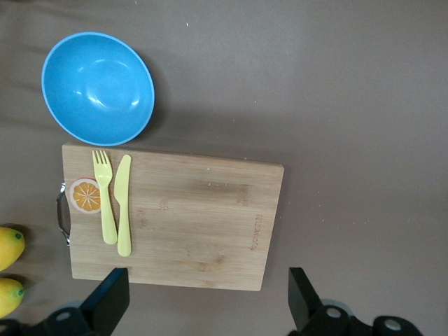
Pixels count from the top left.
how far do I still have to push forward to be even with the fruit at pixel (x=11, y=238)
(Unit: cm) It's 23.8 centimeters.
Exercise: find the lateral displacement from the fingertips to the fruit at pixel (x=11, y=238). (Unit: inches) My estimate is 12.4 inches to the left.
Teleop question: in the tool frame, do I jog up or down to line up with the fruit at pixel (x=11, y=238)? Shift down.
